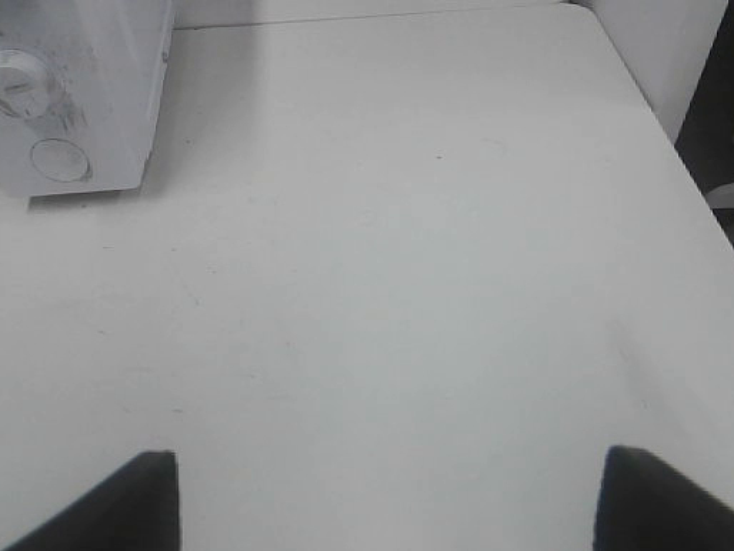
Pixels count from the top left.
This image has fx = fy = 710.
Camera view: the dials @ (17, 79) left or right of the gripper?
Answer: left
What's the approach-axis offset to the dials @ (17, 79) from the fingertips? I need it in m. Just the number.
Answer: 0.339
